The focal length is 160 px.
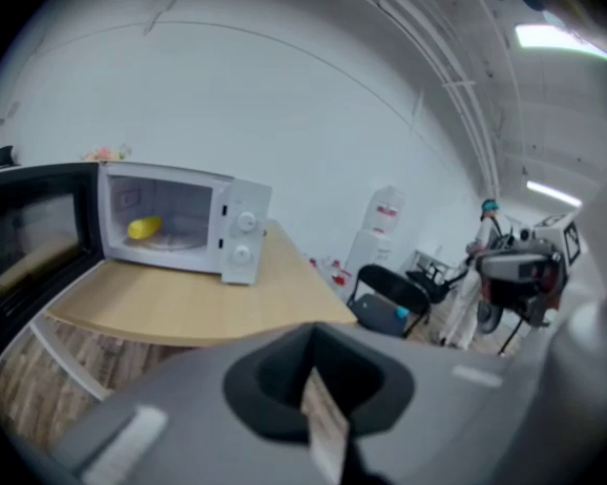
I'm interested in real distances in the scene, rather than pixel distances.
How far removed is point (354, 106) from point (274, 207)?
3.713 ft

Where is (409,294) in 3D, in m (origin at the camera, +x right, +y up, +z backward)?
(0.529, -0.262, -0.680)

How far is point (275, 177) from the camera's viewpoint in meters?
1.10

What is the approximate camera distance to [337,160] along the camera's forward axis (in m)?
1.22

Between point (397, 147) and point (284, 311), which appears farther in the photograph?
point (397, 147)

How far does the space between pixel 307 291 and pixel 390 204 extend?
1.28 metres

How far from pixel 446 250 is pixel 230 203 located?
388.3 cm

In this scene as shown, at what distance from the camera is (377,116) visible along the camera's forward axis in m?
1.19

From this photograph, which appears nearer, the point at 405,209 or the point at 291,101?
the point at 291,101

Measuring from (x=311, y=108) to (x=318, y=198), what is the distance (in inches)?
28.39

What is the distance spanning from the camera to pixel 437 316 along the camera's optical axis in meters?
1.92

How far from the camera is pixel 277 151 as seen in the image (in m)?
1.04

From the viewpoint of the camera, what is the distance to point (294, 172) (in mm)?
1134

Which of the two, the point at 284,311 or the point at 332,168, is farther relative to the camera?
the point at 332,168

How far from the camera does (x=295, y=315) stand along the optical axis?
1.105 ft

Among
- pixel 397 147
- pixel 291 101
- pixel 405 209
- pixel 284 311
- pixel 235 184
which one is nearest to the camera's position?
pixel 235 184

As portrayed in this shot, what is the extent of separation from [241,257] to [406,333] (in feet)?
3.30

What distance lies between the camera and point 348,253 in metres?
1.60

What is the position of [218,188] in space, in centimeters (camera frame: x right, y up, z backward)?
(-17.8, 11.4, -30.4)

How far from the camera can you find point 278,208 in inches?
46.66

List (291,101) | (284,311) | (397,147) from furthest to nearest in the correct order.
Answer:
(397,147) → (291,101) → (284,311)

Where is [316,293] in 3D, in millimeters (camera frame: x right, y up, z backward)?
(37, -148, -444)

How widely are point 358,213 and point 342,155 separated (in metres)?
0.56
